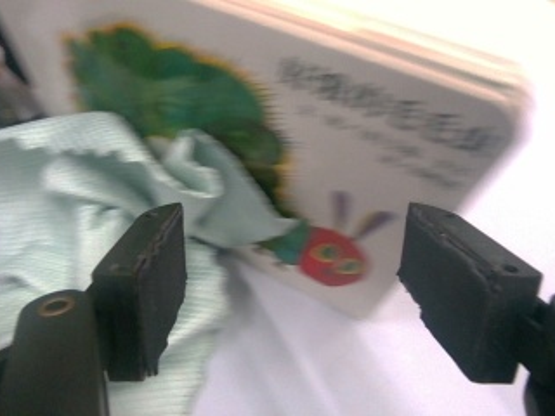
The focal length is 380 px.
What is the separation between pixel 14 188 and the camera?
0.596 ft

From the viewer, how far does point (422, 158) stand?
0.359ft

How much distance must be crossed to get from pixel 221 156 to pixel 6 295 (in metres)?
0.121

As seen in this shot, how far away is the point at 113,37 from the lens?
0.426ft

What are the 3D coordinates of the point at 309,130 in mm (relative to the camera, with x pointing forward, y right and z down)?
(120, 10, -24)

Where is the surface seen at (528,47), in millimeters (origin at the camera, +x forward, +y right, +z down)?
(313, 203, -130)

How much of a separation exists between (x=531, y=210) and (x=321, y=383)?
15.8 cm

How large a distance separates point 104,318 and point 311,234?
0.323ft

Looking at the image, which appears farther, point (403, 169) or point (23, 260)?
point (23, 260)

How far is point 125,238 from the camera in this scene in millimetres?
81

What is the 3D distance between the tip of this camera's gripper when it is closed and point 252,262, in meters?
0.081

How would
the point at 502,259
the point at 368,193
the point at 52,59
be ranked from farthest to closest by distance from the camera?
the point at 52,59, the point at 368,193, the point at 502,259

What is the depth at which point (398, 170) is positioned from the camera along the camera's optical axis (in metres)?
0.116

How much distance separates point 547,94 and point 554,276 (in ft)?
0.505

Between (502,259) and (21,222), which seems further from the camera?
(21,222)

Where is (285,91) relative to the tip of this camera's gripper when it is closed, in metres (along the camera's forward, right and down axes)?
(0.001, -0.002, -0.044)

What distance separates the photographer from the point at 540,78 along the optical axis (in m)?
0.291

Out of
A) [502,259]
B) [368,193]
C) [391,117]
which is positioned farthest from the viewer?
[368,193]

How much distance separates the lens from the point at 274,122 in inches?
4.87

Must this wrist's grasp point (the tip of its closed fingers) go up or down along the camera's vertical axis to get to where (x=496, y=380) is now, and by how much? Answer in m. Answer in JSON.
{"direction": "down", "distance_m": 0.025}

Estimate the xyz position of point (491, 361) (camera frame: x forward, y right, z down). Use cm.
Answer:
(7.4, 4.1, 3.0)

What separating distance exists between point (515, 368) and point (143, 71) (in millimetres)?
138

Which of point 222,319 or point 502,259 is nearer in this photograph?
point 502,259

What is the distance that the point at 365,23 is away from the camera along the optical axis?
3.94 inches

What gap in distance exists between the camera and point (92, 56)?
5.54 inches

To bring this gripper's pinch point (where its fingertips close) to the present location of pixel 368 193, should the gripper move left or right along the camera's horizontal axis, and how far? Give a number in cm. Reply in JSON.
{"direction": "right", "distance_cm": 2.6}

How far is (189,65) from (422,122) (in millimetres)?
75
